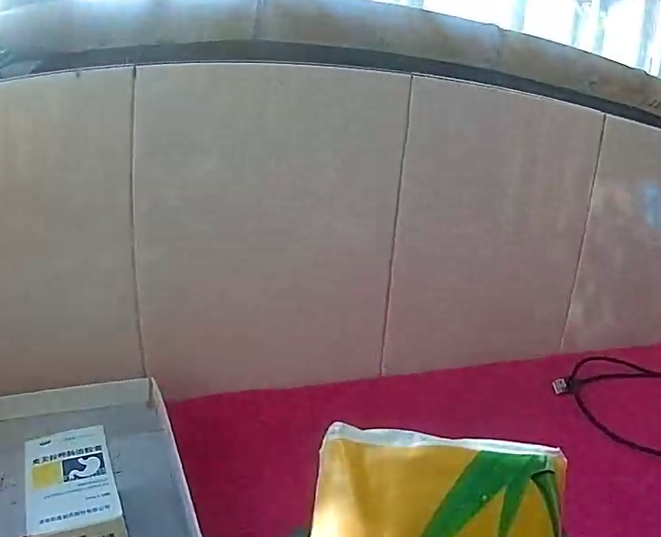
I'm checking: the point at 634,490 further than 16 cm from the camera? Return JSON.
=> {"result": true}
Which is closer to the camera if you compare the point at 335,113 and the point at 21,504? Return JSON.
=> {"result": "point at 21,504"}
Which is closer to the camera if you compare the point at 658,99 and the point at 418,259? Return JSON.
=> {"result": "point at 418,259"}
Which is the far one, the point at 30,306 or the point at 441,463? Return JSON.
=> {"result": "point at 30,306"}
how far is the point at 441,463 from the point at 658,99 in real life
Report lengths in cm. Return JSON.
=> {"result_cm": 59.0}
